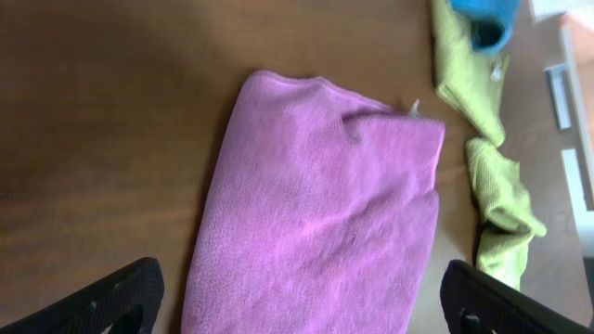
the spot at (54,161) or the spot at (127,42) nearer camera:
the spot at (54,161)
